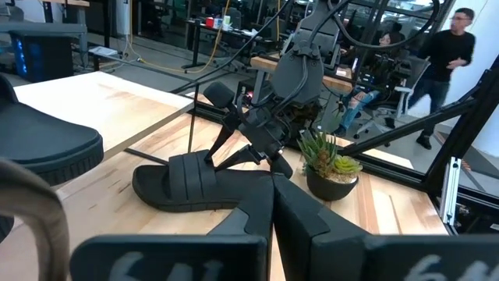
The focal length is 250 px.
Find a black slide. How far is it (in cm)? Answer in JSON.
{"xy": [182, 186], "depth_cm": 40.4}
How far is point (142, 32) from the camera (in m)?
5.138
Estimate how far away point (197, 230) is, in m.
0.383
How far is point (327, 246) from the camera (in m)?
0.054
